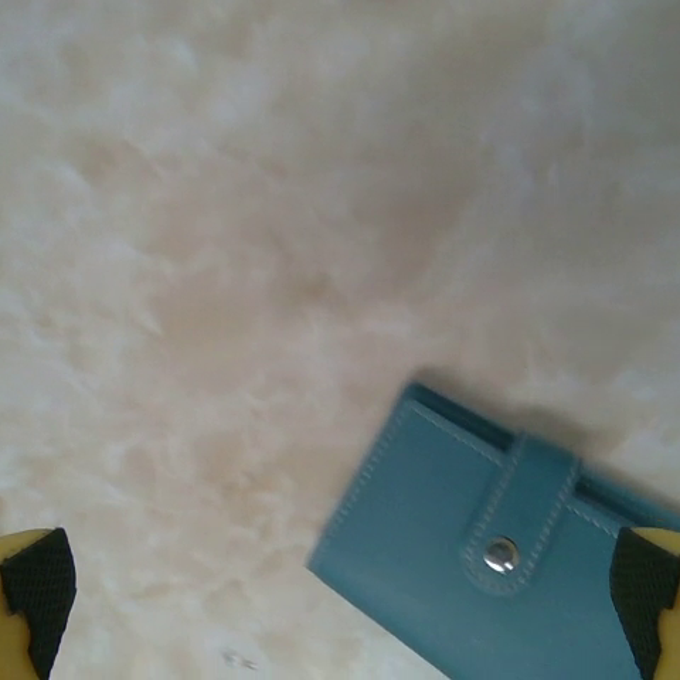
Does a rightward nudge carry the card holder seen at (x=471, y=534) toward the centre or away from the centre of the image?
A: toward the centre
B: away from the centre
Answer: B: away from the centre
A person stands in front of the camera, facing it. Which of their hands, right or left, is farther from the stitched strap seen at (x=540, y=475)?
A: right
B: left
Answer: A: right
